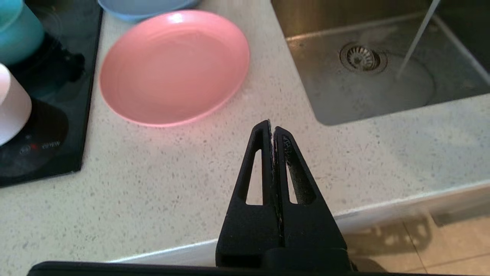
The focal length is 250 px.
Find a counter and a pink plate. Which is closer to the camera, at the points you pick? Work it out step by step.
Counter: at (153, 172), depth ≈ 29.0 cm
Pink plate: at (174, 67), depth ≈ 37.0 cm
Comparison: 29.0 < 37.0
Closer to the camera: counter
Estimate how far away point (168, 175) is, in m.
0.286
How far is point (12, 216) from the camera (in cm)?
28.1
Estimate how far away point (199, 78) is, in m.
0.360
